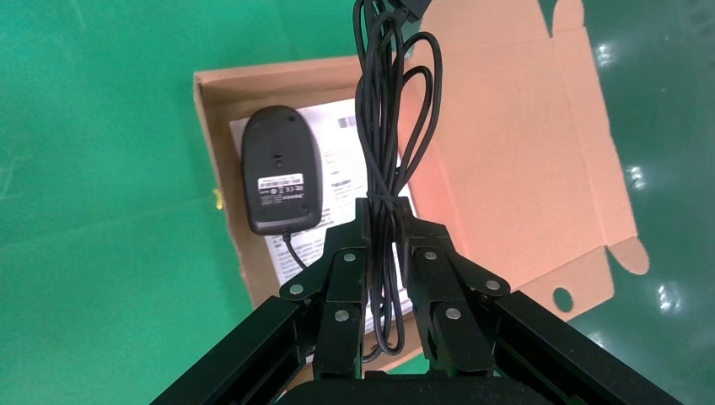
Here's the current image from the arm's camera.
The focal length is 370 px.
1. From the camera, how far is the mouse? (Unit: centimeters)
27
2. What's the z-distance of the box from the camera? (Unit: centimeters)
29
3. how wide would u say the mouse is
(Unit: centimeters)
6
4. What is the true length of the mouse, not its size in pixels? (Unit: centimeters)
9
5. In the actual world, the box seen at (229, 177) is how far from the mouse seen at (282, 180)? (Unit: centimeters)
5
